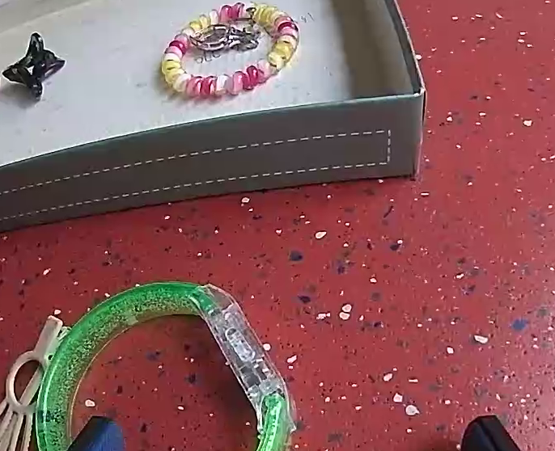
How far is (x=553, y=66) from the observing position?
0.202 metres

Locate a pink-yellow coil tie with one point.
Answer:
[232, 52]

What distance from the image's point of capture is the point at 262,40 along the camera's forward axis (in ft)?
0.755

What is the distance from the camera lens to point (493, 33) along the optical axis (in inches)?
8.73

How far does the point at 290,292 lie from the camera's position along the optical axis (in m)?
0.151

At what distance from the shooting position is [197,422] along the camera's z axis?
0.131 m

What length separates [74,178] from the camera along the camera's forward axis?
0.539ft

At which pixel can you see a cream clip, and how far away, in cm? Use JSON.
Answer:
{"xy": [18, 396], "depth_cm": 14.1}

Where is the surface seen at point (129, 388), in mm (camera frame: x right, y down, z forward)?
(-45, 48, 140)

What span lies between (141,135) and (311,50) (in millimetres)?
103

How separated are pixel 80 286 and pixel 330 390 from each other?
0.310 feet

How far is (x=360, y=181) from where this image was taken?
0.568 ft

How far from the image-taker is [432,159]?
0.575 ft

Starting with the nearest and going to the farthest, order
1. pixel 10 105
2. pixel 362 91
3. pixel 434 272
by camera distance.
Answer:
pixel 434 272 < pixel 362 91 < pixel 10 105

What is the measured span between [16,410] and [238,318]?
0.080 m

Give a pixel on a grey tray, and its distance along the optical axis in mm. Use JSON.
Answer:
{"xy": [143, 178], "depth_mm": 168}

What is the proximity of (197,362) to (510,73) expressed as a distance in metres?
0.179

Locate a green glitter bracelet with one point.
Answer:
(159, 412)

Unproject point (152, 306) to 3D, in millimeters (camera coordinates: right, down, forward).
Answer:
(-38, 24, 144)

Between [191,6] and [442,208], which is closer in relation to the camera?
[442,208]

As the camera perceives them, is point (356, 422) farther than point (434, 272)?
No
